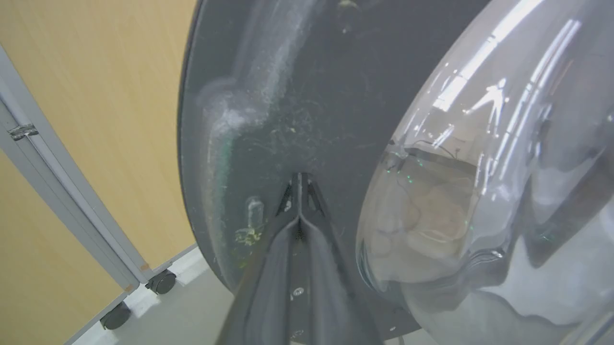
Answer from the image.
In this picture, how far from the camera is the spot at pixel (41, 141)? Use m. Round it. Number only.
0.40
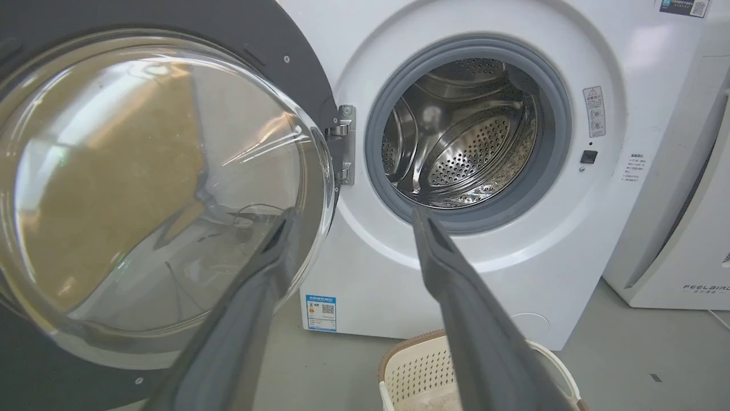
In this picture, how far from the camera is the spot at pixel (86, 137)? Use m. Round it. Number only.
0.20
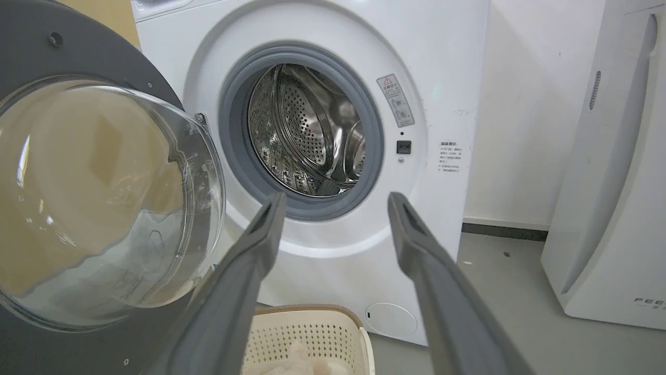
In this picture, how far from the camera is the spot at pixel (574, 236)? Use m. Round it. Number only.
0.59
